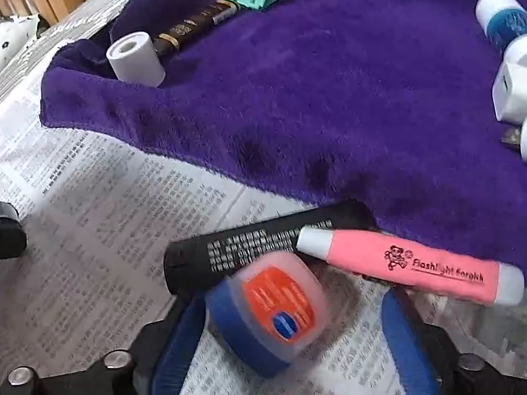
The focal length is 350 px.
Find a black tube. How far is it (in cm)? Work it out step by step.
Location: (196, 263)
Edges: (164, 272), (373, 217)
Span in pixels = sqrt((373 - 164)^2 + (272 - 217)^2) = 216 px
Physical span ≈ 8.3 cm
Depth = focal length * physical span / span in pixels = 350 * 8.3 / 216 = 13.4 cm
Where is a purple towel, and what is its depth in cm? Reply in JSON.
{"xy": [353, 89], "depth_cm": 17.8}
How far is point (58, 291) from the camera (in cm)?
13.3
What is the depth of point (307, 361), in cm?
11.4
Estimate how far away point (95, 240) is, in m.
0.148
